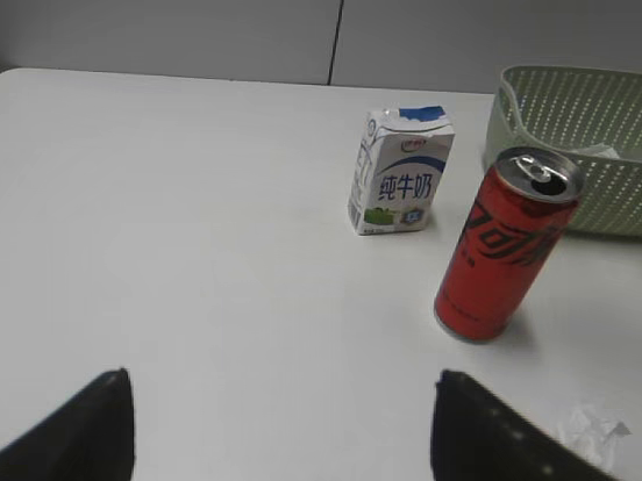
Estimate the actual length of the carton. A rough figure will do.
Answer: 11 centimeters
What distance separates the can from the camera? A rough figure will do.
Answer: 36 centimeters
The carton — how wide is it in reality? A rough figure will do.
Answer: 7 centimeters
